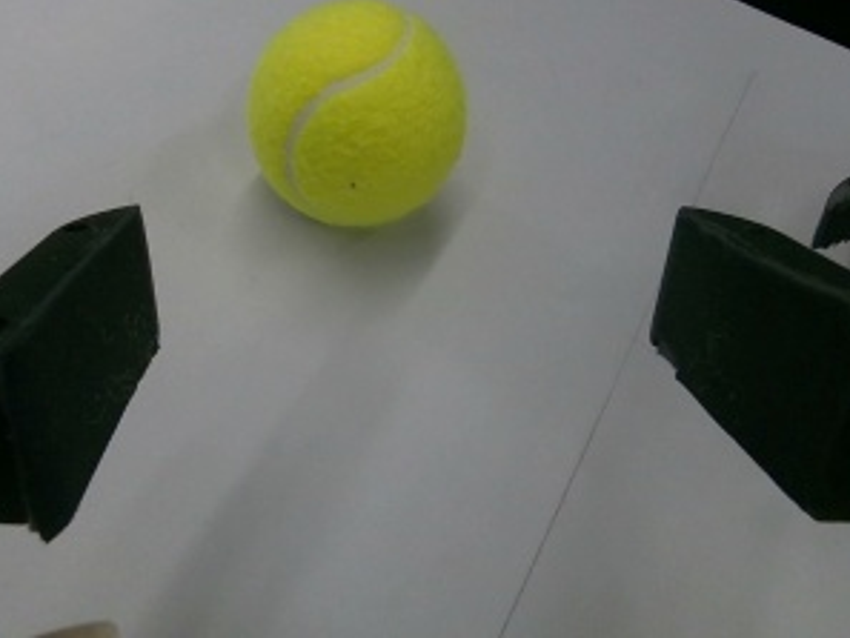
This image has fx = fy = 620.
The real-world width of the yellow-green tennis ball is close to 2.4 inches.
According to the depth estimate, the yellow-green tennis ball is 6.3 inches from the camera.
